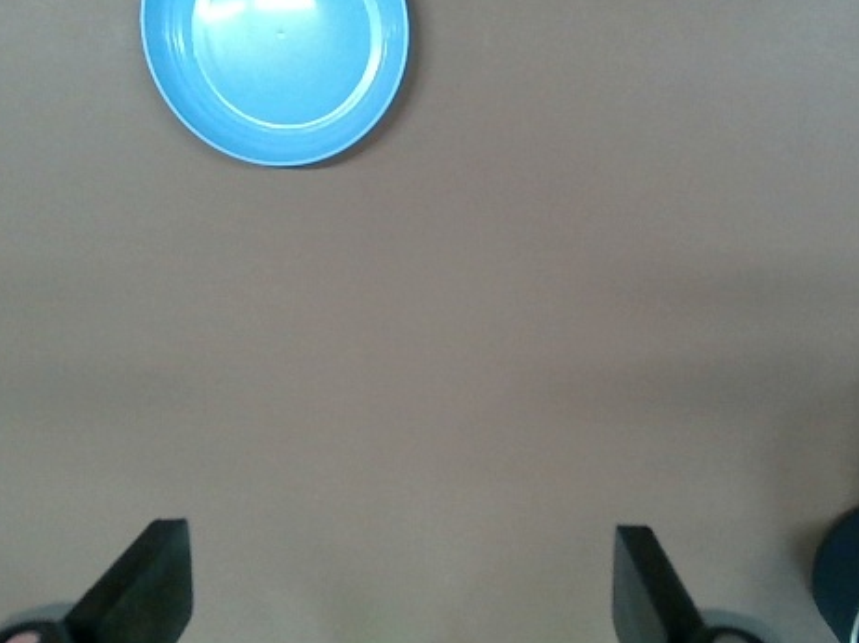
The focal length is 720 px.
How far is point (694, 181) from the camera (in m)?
0.580
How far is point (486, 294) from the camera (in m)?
0.604
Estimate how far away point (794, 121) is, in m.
0.568
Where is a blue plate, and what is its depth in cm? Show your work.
Pixel: (276, 30)
Endpoints: (142, 26), (408, 26)
Size in pixels = 408 − 142 = 266 px
Real size ≈ 20.0 cm
Depth = focal length × real size ÷ size in pixels = 720 × 20.0 ÷ 266 = 54.1 cm
